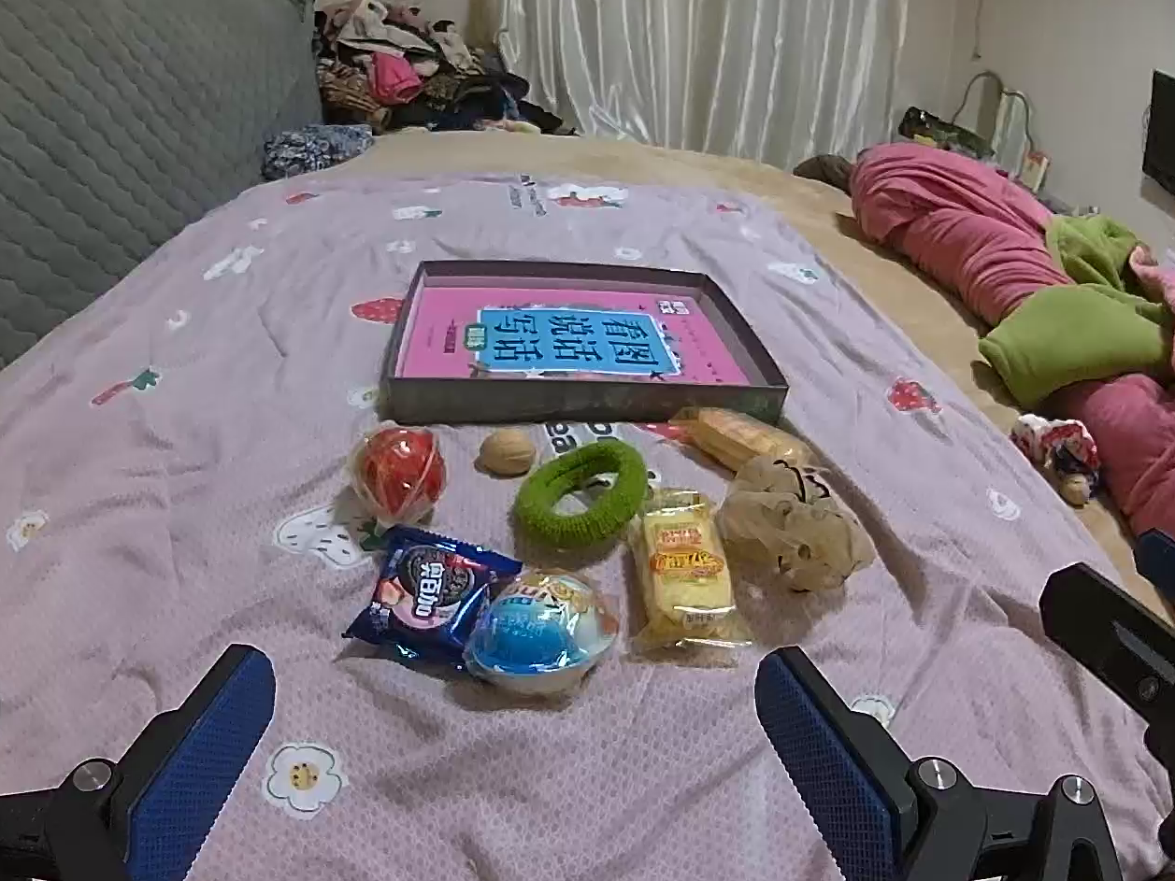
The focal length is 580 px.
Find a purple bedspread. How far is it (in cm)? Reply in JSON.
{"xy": [155, 497], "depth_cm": 31.7}
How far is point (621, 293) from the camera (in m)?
0.57
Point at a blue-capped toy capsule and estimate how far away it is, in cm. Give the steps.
Location: (540, 632)
Edge pixels: (494, 684), (587, 584)
Size in pixels = sqrt((587 - 494)^2 + (684 - 584)^2) = 137 px
True size ≈ 5.6 cm
Depth = focal length * true size / size in pixels = 580 * 5.6 / 137 = 23.7 cm
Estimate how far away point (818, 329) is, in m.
0.56
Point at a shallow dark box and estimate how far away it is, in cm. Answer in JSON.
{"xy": [576, 404], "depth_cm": 40.9}
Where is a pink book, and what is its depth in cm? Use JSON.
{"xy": [566, 333], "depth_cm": 50.7}
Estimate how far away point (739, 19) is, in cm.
193.1
